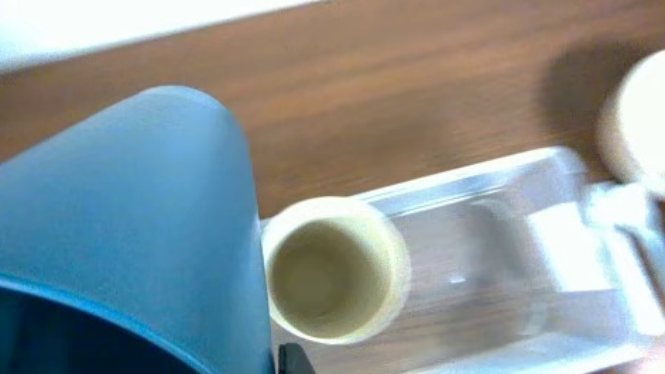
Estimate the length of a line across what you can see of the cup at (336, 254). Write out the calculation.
Physical span ≈ 9.3 cm
Opposite edges: (330, 196), (346, 344)
Span in pixels = √((346 - 330)² + (344 - 196)²) = 149 px
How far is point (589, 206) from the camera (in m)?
0.492
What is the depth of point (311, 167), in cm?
51.2
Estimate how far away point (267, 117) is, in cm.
52.7
